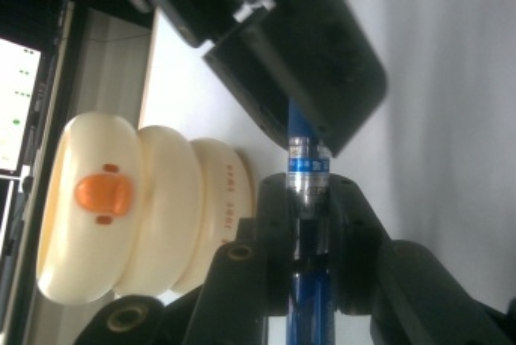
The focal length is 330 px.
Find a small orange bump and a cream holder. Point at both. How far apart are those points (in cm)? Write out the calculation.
Small orange bump: at (104, 190), depth ≈ 13.8 cm
Cream holder: at (148, 201), depth ≈ 15.6 cm
Difference across the image ≈ 1.3 cm
Depth difference = 15.6 - 13.8 = 1.8 cm
Total distance = sqrt(difference across the image^2 + depth difference^2) = sqrt(1.3^2 + 1.8^2) = 2.2 cm
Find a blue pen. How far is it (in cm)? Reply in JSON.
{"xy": [310, 317], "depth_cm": 8.2}
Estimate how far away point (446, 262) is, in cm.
10.9
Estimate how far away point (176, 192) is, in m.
0.163
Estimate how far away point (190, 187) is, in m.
0.168
